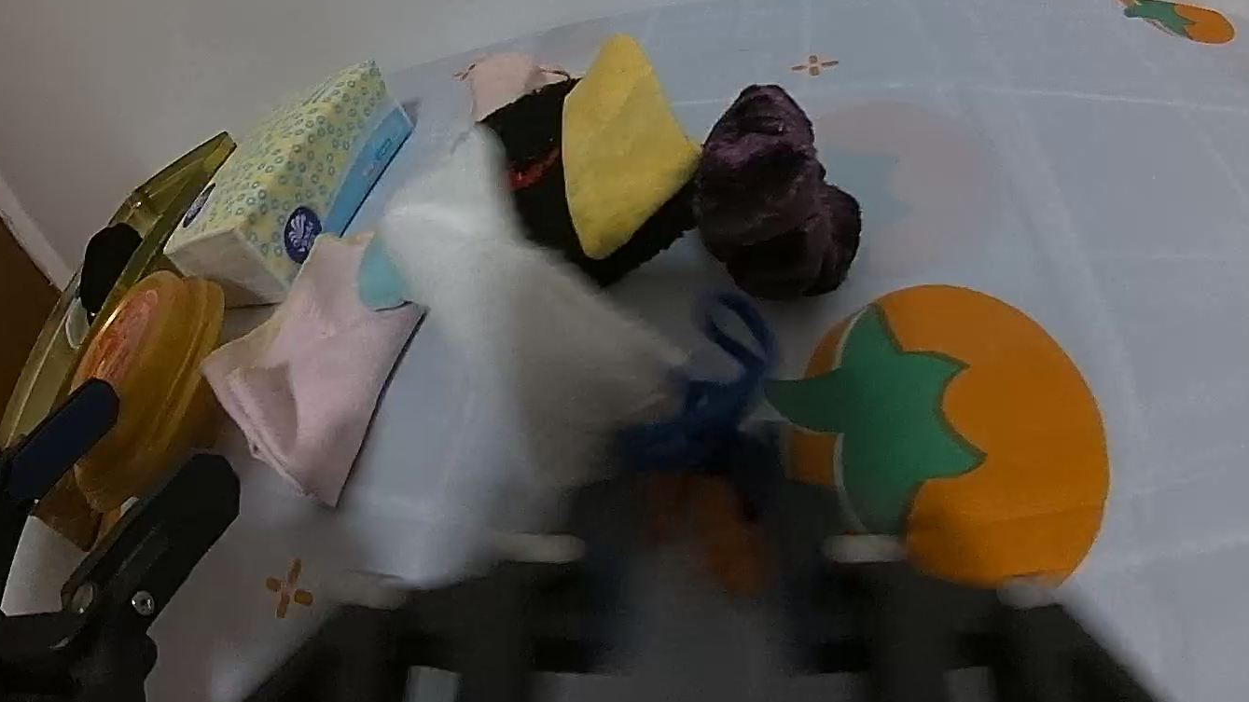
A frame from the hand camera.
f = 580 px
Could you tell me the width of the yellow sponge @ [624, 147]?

Approx. 36 mm

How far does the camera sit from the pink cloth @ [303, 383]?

Approx. 152 mm

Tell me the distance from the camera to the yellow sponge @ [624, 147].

Approx. 159 mm

